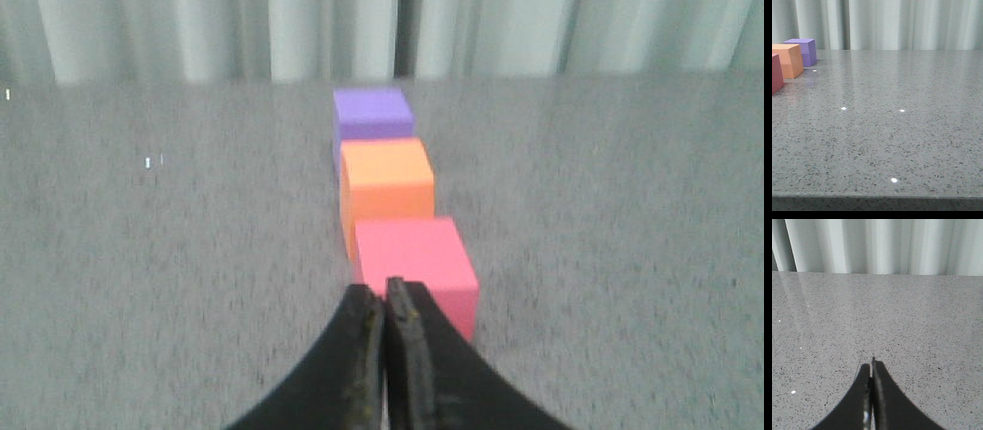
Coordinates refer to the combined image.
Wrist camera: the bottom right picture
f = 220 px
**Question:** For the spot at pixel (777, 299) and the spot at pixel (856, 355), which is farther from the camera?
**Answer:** spot at pixel (777, 299)

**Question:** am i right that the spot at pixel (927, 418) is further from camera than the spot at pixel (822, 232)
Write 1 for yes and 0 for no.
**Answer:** 0

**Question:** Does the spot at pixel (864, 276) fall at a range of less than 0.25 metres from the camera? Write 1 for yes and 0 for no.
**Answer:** 0

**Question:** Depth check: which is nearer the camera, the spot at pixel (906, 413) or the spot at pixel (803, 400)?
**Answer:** spot at pixel (906, 413)

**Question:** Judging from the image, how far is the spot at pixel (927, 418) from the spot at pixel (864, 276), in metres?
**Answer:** 0.585

